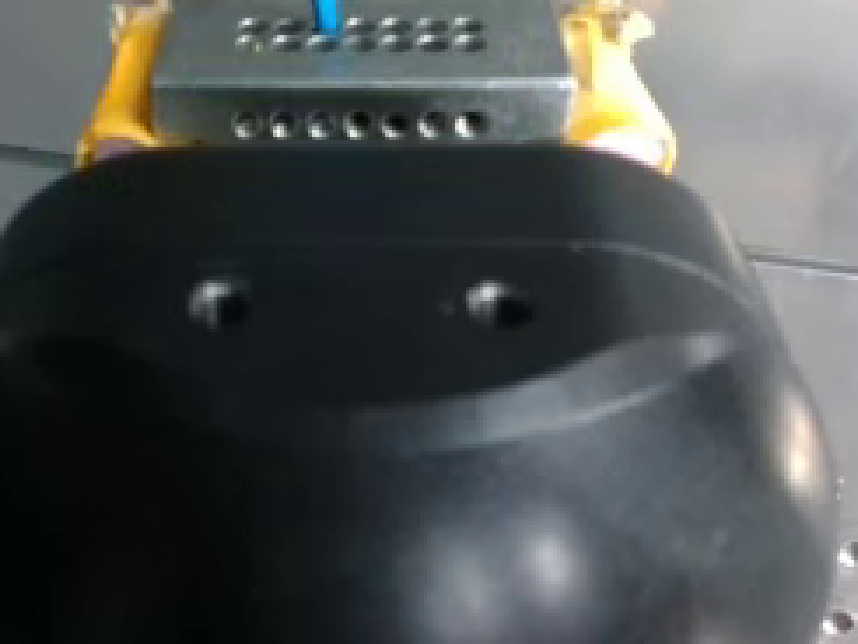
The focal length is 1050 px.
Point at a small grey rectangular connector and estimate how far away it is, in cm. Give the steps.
Position in the image: (443, 68)
Opposite edges: (159, 61), (569, 61)
Size in pixels = 569 − 159 = 410 px
Physical size ≈ 4.7 cm
Distance = focal length × physical size ÷ size in pixels = 1050 × 4.7 ÷ 410 = 12.0 cm
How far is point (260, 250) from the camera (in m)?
0.08
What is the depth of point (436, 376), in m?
0.07
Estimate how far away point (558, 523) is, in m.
0.07
